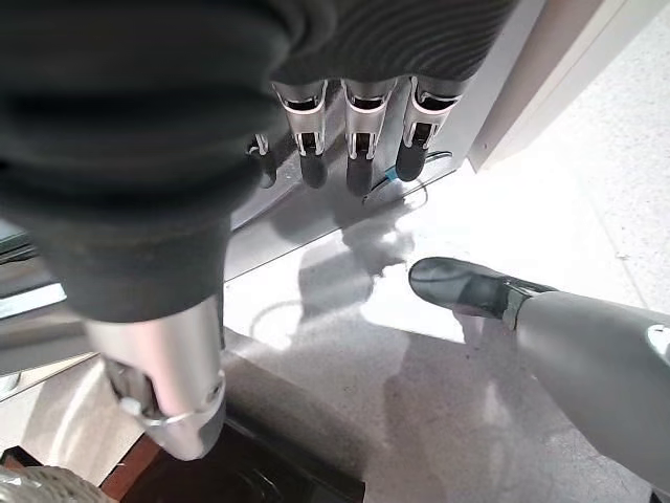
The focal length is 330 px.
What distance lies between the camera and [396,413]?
488 mm

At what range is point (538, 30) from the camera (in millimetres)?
187

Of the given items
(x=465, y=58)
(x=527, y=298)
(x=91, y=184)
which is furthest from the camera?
(x=527, y=298)

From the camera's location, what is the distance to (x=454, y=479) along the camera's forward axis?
18.49 inches

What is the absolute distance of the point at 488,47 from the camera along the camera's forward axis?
7.3cm

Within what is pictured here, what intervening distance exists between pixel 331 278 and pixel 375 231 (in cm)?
10.1

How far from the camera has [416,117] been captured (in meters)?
0.132

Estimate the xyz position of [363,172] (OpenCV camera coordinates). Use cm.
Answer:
(2.4, -5.0, 17.5)

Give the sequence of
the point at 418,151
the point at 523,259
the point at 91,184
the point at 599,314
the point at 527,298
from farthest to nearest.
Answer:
the point at 523,259 → the point at 527,298 → the point at 599,314 → the point at 418,151 → the point at 91,184

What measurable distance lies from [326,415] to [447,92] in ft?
1.603

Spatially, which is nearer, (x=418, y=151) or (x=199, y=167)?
(x=199, y=167)

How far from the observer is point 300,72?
72 millimetres

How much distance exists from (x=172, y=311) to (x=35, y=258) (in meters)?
0.194

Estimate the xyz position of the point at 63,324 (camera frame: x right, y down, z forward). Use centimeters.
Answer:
(-19.9, 4.4, 25.8)

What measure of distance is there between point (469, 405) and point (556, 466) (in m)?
0.135

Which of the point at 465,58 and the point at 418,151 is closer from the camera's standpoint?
the point at 465,58

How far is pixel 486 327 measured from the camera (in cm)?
47.8

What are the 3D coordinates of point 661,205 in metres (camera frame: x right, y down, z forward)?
(0.452, -0.082, 0.434)

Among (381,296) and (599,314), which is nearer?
(599,314)

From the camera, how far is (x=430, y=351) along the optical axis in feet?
1.603

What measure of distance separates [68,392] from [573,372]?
73.8 centimetres

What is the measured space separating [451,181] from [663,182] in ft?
0.871

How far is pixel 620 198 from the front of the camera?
444 millimetres
